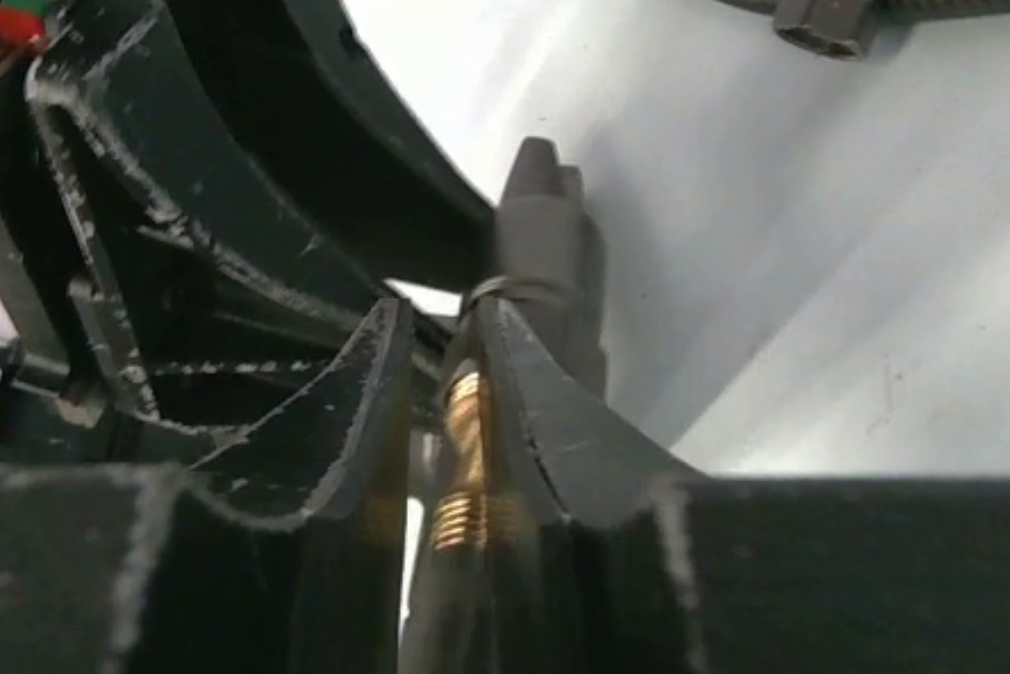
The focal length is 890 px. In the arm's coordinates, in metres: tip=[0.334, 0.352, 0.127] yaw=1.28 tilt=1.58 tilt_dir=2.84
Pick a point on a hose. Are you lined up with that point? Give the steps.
Hose: pixel (824, 7)
Going straight down, the gripper lands at: (862, 467)
Offset right in the image: about 0.046 m (measured parallel to the ground, though from here the point appears left of the landing spot)
Offset up in the image: about 0.090 m
Image right, in the arm's axes = (cos(yaw), sin(yaw)) = (cos(1.28), sin(1.28)) = (0.287, 0.958)
Image up, in the arm's axes = (-sin(yaw), cos(yaw)) = (-0.958, 0.287)
Move = offset right * image right + offset up * image up = 0.046 * (0.287, 0.958) + 0.090 * (-0.958, 0.287) = (-0.073, 0.070) m
New position = tip + move = (0.334, 0.352) + (-0.073, 0.070) = (0.261, 0.422) m
Length of the move = sqrt((-0.073)^2 + 0.070^2) = 0.101 m
Lined up (within 0.02 m)? 0.101 >= 0.02, so no
